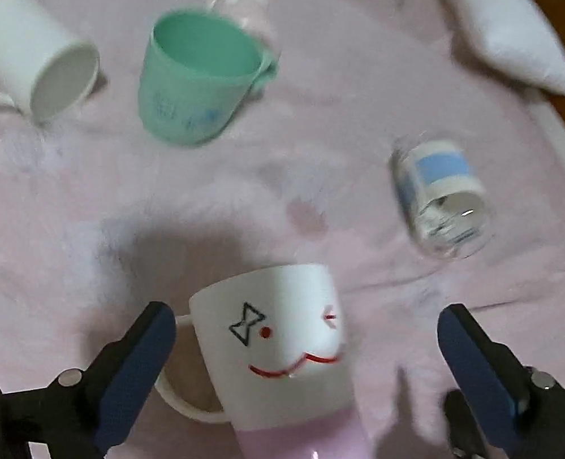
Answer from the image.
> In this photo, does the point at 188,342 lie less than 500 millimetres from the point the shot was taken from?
Yes
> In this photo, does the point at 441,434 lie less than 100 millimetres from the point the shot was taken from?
No
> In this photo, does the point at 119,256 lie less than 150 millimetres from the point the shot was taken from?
No
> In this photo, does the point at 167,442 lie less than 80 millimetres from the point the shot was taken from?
No
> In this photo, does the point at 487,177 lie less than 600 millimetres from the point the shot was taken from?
Yes
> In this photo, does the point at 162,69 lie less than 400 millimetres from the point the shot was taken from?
Yes
